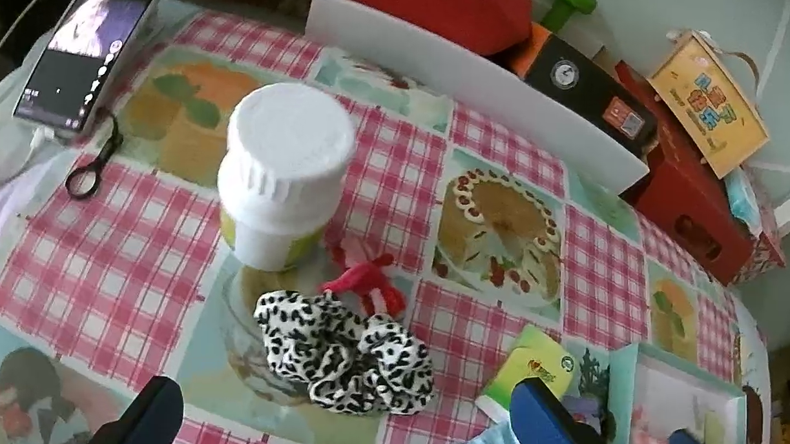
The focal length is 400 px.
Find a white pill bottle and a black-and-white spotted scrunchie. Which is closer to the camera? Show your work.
White pill bottle: pixel (289, 135), depth: about 14.4 cm
Black-and-white spotted scrunchie: pixel (354, 365), depth: about 19.9 cm
Compare the depths: 14.4 < 19.9
Answer: white pill bottle
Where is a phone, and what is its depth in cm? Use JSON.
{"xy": [63, 91], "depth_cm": 21.3}
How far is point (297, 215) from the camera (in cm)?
16.6
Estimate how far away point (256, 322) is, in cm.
21.6
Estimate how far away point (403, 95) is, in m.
0.307
